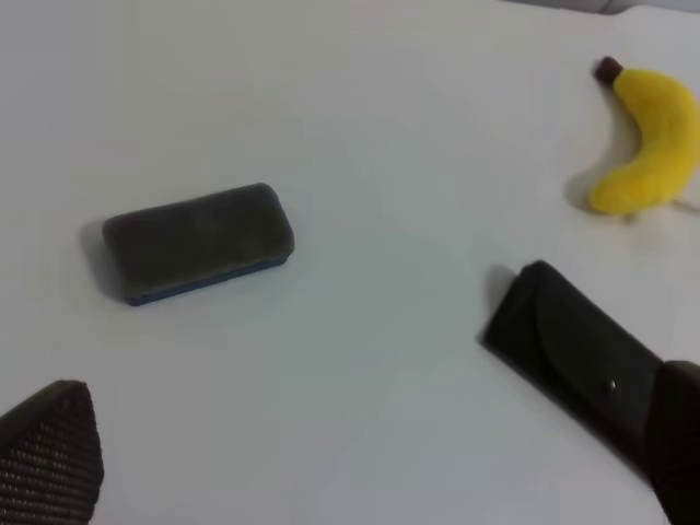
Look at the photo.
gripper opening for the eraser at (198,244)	0.056m
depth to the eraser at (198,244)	0.413m
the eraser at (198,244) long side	0.111m
